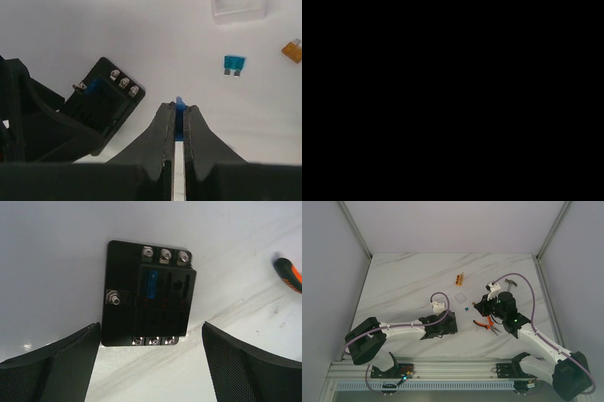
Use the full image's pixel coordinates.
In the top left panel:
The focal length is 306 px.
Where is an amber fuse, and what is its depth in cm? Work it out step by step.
Location: (293, 49)
Opposite edges: (289, 58), (301, 42)
Size in pixels = √((301 - 289)² + (58 - 42)²) = 20 px
Physical size ≈ 1.9 cm
Distance from the camera = focal length · physical size / size in pixels = 306 · 1.9 / 20 = 29.1 cm
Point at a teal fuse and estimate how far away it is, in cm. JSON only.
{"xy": [234, 64], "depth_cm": 29.3}
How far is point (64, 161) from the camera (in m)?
0.257
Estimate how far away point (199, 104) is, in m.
0.295
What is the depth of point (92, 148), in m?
0.276
